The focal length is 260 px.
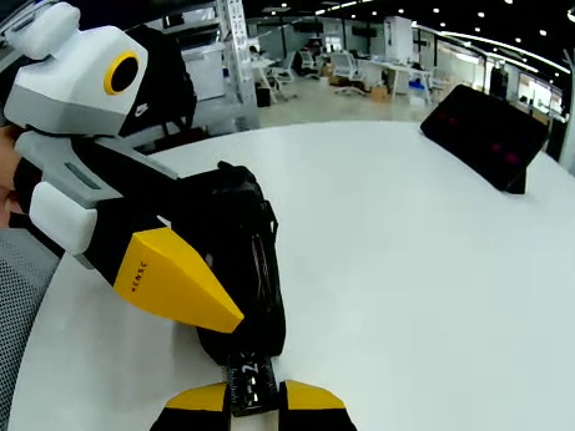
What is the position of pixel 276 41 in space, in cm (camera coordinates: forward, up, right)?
(463.2, 363.6, -10.8)

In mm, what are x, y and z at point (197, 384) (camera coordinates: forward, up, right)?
(119, -94, -48)

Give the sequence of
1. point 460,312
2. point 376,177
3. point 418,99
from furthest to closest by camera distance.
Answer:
point 418,99, point 376,177, point 460,312

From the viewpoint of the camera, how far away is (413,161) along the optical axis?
0.340m

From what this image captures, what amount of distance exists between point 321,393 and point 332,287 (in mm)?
94

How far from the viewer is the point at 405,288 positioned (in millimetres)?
170

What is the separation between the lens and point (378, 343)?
0.452 feet

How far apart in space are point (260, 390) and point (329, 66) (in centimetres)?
531.7

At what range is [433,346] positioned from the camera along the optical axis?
0.429ft

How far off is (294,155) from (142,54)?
259 millimetres

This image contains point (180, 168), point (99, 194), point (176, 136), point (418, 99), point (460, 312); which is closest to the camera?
point (99, 194)

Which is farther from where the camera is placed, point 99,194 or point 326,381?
point 326,381

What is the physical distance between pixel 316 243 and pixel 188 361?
0.131 metres

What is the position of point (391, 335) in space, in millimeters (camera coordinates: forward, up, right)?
(141, -71, 66)

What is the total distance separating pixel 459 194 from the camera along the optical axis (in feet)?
0.886

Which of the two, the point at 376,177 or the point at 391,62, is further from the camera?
the point at 391,62

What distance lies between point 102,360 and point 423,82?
5.054m

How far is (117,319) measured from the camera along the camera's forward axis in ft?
0.501

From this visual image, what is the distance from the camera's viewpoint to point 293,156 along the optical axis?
1.163ft

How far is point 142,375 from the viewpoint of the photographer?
0.120m

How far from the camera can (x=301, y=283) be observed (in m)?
0.179

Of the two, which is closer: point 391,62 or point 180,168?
point 180,168

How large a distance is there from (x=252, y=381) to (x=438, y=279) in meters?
0.152
